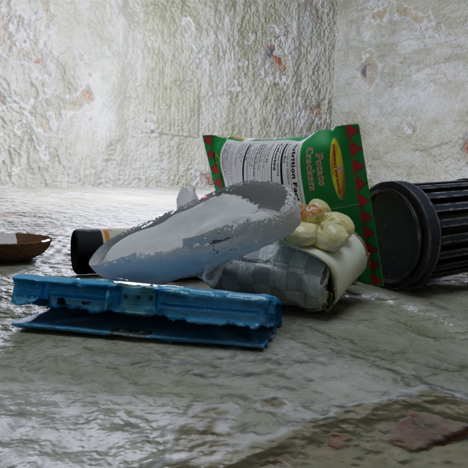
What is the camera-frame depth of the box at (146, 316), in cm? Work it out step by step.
Edge pixels: (12, 299), (281, 323)
Physical size across the view ~ 24.6 cm
Size in the image = sqrt((281 - 12)**2 + (323 - 299)**2) = 270 px
Focal length ~ 600 px
Depth = focal length * physical size / size in the image = 600 * 24.6 / 270 = 54.7 cm
